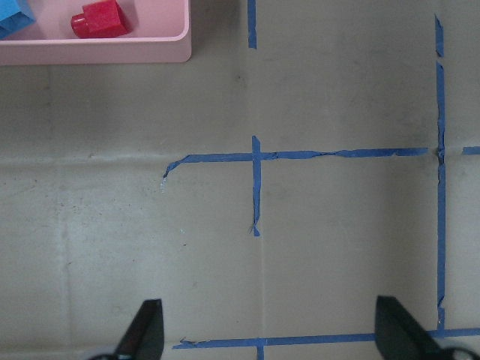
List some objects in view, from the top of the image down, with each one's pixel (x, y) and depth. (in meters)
- red toy block: [104, 18]; 0.397 m
- pink plastic bin: [161, 32]; 0.430 m

